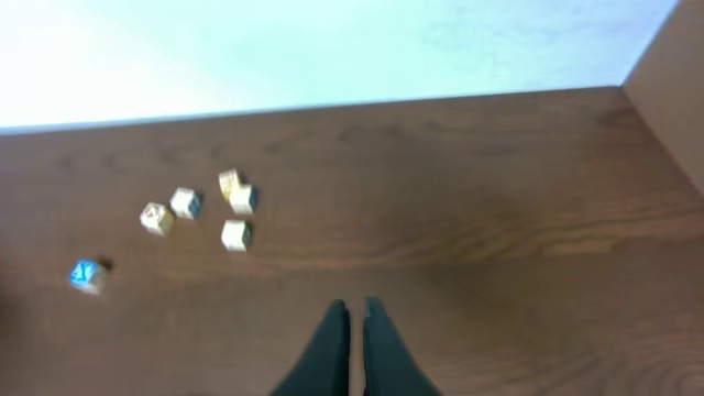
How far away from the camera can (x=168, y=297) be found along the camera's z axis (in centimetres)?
50.0

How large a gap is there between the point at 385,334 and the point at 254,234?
0.502 meters

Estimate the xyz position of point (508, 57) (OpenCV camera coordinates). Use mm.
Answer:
(286, -247, 633)

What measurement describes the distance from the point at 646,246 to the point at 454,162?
29.4cm

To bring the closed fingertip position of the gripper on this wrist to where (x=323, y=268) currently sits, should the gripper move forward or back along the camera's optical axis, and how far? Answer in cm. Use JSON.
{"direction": "forward", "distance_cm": 41.7}

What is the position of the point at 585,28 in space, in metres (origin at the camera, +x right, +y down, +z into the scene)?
(0.399, -0.283, 0.595)

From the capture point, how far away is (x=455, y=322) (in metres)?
0.458

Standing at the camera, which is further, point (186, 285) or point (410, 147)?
point (410, 147)

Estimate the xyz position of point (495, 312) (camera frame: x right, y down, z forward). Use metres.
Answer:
(0.191, 0.152, 0.462)

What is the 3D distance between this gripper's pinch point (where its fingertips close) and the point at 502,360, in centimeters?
41.7

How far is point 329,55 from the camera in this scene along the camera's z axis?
609 mm

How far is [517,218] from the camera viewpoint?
0.540 m

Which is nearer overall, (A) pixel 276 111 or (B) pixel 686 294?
(B) pixel 686 294

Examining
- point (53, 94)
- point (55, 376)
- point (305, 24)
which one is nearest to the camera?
point (55, 376)

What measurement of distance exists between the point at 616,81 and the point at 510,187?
0.353 metres

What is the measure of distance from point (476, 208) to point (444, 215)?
5.2cm

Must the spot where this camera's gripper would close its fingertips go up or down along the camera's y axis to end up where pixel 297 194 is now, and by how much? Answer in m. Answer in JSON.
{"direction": "up", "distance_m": 0.038}

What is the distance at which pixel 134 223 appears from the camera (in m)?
0.573

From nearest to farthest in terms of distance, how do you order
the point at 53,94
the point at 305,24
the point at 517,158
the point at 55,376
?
the point at 55,376
the point at 305,24
the point at 517,158
the point at 53,94

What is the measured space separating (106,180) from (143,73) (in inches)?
7.94

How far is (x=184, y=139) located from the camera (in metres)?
0.675

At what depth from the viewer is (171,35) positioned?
568 millimetres

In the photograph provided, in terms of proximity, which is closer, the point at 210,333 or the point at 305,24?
the point at 210,333

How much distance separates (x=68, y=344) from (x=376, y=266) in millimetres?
425

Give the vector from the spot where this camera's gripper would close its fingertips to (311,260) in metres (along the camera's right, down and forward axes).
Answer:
(-0.053, 0.058, 0.425)

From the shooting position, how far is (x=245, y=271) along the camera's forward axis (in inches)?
20.32

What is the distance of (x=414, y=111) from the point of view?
68.5 centimetres
